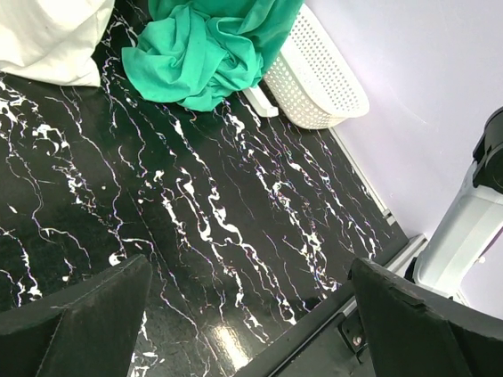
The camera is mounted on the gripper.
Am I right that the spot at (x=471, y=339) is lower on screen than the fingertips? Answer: Yes.
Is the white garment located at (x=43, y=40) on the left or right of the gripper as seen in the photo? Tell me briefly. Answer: In this image, the white garment located at (x=43, y=40) sits on the gripper's left.
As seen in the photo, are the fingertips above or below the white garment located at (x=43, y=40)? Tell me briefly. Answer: In the photo, the fingertips are below the white garment located at (x=43, y=40).
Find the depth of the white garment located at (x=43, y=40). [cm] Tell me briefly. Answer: The white garment located at (x=43, y=40) appears at a camera distance of 39.9 centimetres.
